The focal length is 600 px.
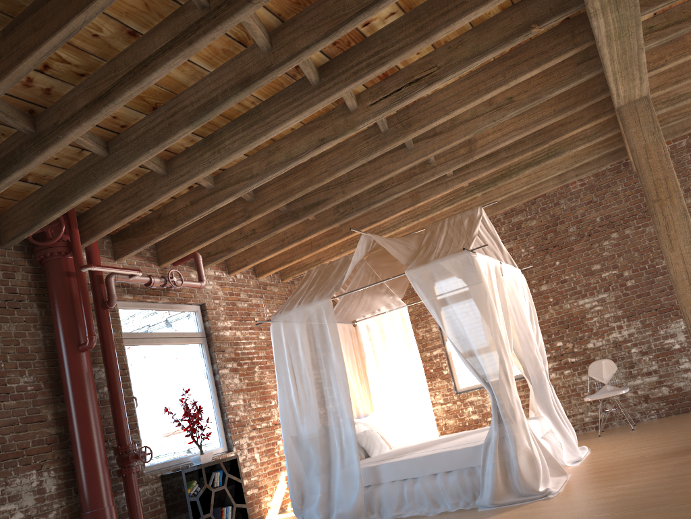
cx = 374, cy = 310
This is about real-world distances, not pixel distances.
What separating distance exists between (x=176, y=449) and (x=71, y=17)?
14.7 ft

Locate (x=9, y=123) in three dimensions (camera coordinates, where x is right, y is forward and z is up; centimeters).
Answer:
(-239, 389, 122)

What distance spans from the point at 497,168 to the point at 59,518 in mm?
5564

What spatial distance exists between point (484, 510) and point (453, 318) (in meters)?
1.62

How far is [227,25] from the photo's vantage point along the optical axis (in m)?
3.36

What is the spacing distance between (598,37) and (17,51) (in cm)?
365

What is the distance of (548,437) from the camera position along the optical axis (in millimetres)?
6142

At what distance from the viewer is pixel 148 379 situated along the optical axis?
6276 mm

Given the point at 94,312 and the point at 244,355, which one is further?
the point at 244,355

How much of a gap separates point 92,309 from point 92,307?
1 cm

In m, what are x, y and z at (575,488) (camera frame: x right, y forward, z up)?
(1.60, 4.75, -1.42)

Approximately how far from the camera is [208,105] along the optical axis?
13.6 ft

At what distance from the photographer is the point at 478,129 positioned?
569 cm

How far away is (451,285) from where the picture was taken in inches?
204

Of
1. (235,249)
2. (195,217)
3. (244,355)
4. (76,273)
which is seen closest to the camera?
(76,273)

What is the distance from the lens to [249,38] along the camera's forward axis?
3918 millimetres

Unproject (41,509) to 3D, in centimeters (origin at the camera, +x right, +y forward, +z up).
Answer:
(-271, 484, -161)

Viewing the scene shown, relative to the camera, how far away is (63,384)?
5146 mm

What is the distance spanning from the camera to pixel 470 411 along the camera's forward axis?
8718mm

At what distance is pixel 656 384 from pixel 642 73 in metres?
4.21

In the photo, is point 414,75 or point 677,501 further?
point 414,75

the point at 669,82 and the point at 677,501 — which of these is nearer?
the point at 677,501

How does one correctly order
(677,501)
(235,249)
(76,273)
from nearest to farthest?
(677,501) → (76,273) → (235,249)
